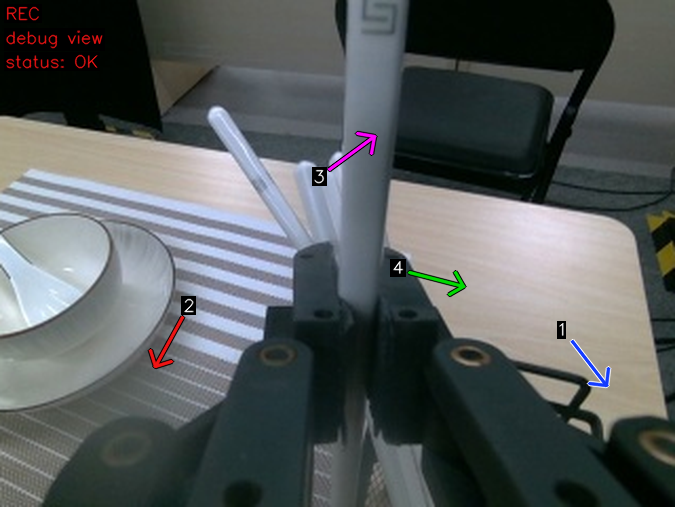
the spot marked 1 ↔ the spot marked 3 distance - 32.3 centimeters.
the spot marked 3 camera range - 7.2 centimeters.
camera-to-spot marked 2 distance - 33.2 centimeters.
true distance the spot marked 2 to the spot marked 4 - 25.0 centimeters.
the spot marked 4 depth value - 38.4 centimeters.
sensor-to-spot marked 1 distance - 32.1 centimeters.
